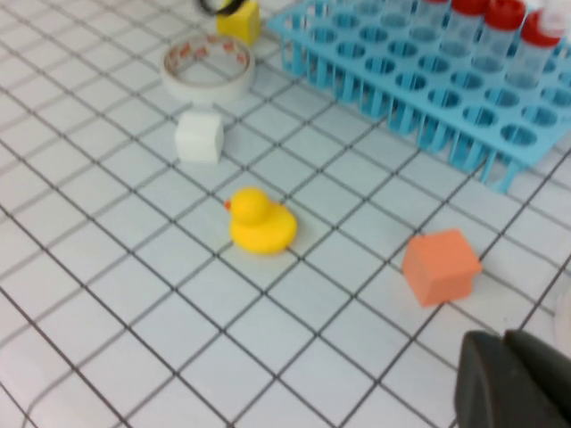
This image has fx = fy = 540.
<question>the depth at the orange cube at (440, 266)? I need it in centimetres.</question>
<answer>35 cm.</answer>
<question>What's the depth to the spot at (219, 58)? I need it in centimetres.</question>
<answer>56 cm.</answer>
<question>I'd like the distance from the camera to the spot at (354, 20). I need it in centimetres.</question>
<answer>52 cm.</answer>
<question>Does the spot at (526, 189) lie farther from the camera than the spot at (150, 86)? Answer yes or no.</question>
<answer>No.</answer>
<question>How long would a straight line from the orange cube at (440, 266) to the spot at (553, 197) be? I need it in centimetres.</question>
<answer>16 cm.</answer>
<question>How far away does the spot at (169, 152) sit from the point where this was shot? I need it in centimetres.</question>
<answer>47 cm.</answer>
<question>At what distance from the camera does the spot at (297, 407) appear? I need it in centimetres.</question>
<answer>33 cm.</answer>
